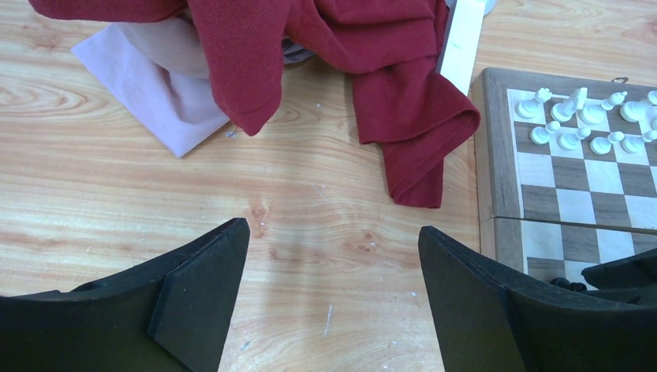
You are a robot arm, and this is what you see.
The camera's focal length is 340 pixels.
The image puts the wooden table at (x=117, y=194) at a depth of 27.0 cm.
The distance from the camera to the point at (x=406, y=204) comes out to 28.4 cm.
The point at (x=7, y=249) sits 25.1 cm from the camera.
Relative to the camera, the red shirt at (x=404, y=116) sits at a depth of 28.6 cm.
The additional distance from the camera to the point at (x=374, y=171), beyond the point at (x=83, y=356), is 23.9 cm.
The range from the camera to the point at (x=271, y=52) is 15.2 cm.
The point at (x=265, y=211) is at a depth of 27.7 cm.
